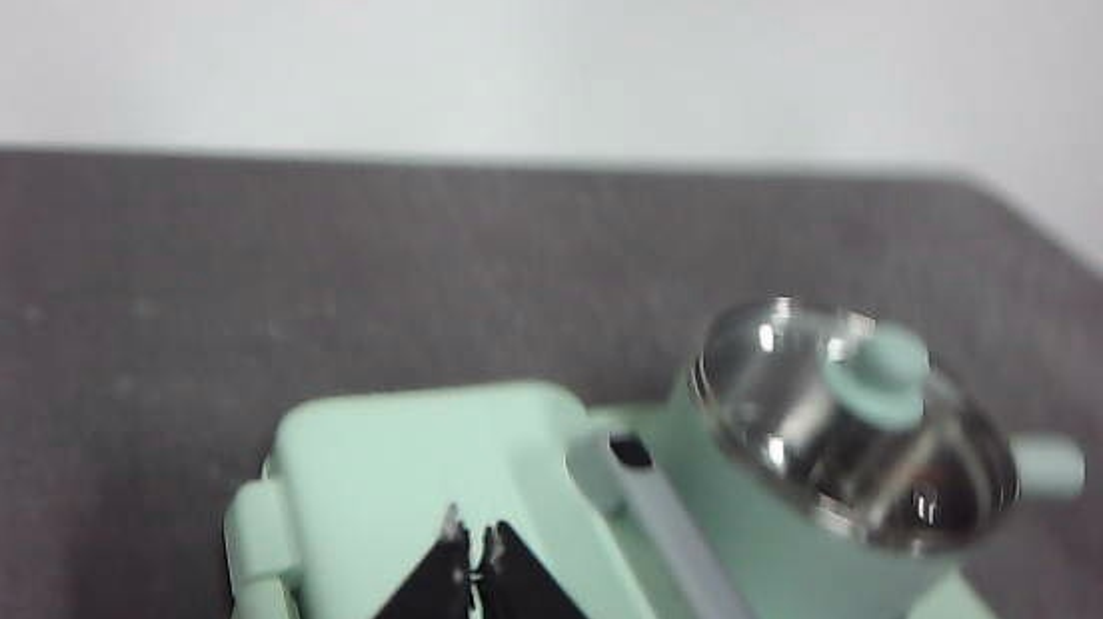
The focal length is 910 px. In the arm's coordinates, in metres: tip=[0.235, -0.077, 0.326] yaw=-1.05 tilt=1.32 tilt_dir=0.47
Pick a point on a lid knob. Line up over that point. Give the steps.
Lid knob: at (878, 384)
Where the gripper would land: below the picture
Offset right in the picture ≈ 0.209 m
Offset up in the picture ≈ 0.241 m
Picture right, in the arm's axes = (cos(yaw), sin(yaw)) = (cos(-1.05), sin(-1.05)) = (0.498, -0.867)
Picture up, in the arm's axes = (-sin(yaw), cos(yaw)) = (0.867, 0.498)
Move = offset right × picture right + offset up × picture up = 0.209 × (0.498, -0.867) + 0.241 × (0.867, 0.498) = (0.313, -0.061) m
Target = tip + move = (0.235, -0.077) + (0.313, -0.061) = (0.548, -0.138) m
Distance to move = √(0.313² + (-0.061)²) = 0.319 m
Lined up before the move (within 0.02 m)? 0.319 ≥ 0.02, so no
